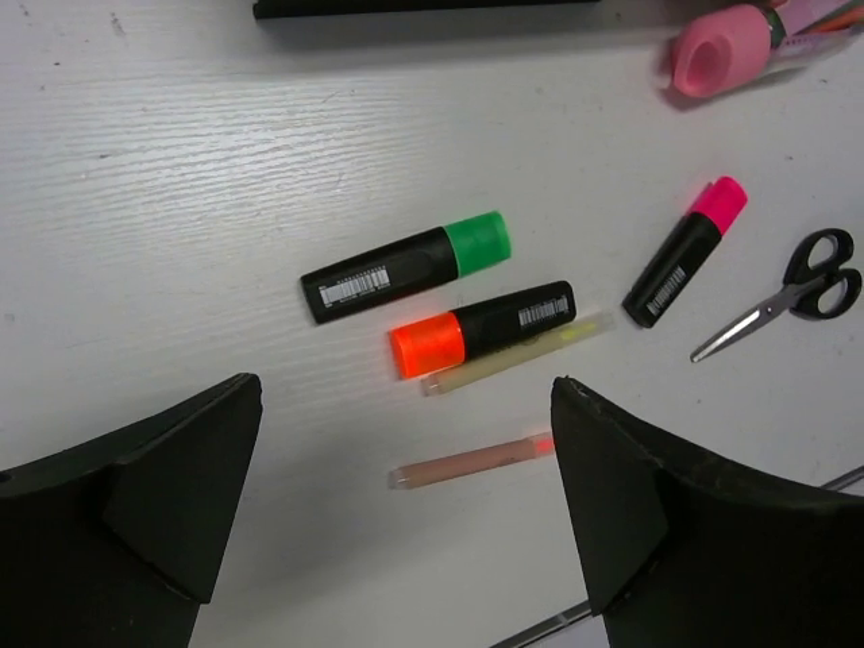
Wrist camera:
The highlighter seen at (463, 334) measures 26 mm across.
The black-handled scissors seen at (807, 282) lies at roughly 369 mm from the camera.
As the crow flies, the black-handled scissors seen at (807, 282) to the highlighter seen at (463, 334) is 274 mm.
